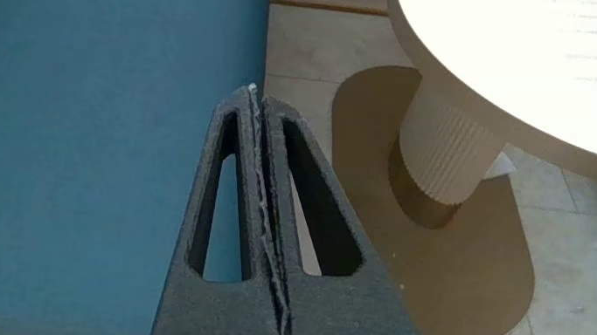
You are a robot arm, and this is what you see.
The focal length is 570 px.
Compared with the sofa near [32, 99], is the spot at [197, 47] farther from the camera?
Yes
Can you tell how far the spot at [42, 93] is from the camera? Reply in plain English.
I'd estimate 69.3 cm.
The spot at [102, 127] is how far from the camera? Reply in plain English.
67.7 cm, roughly.
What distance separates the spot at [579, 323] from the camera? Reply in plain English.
I'd say 117.1 cm.
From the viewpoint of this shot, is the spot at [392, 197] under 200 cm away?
Yes
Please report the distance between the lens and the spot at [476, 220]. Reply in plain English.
About 122.5 cm.
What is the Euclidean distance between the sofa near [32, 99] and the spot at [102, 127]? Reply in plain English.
My estimate is 10.5 cm.
